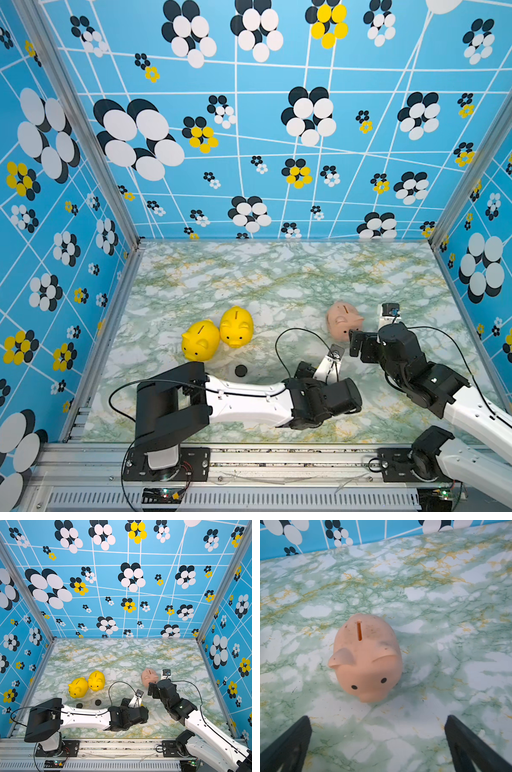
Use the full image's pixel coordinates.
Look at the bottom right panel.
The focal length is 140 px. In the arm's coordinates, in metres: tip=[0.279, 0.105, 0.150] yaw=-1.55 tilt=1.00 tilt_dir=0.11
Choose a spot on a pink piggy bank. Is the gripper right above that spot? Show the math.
Pink piggy bank: pixel (367, 659)
Spot straight below the gripper: (387, 728)
Offset right in the image ≈ -0.015 m
Offset up in the image ≈ 0.062 m
Image right, in the arm's axes = (cos(yaw), sin(yaw)) = (cos(-1.55), sin(-1.55)) = (0.021, -1.000)
Image up, in the arm's axes = (-sin(yaw), cos(yaw)) = (1.000, 0.021)
Move = offset right × image right + offset up × image up = -0.015 × (0.021, -1.000) + 0.062 × (1.000, 0.021) = (0.062, 0.016) m
Target = tip + move = (0.279, 0.105) + (0.062, 0.016) = (0.341, 0.121) m
Distance to move = √(0.062² + 0.016²) = 0.064 m
Lined up (within 0.02 m)? 0.064 ≥ 0.02, so no
